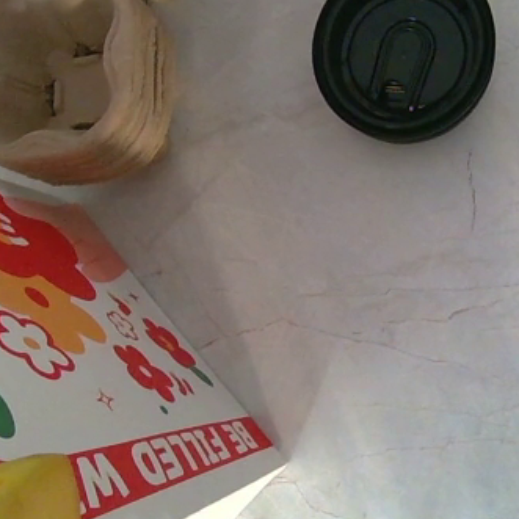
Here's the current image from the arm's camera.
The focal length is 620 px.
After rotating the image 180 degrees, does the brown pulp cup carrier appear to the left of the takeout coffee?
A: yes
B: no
B
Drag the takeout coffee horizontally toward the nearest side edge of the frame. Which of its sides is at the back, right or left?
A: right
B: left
B
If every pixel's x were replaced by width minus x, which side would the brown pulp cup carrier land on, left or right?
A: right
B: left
A
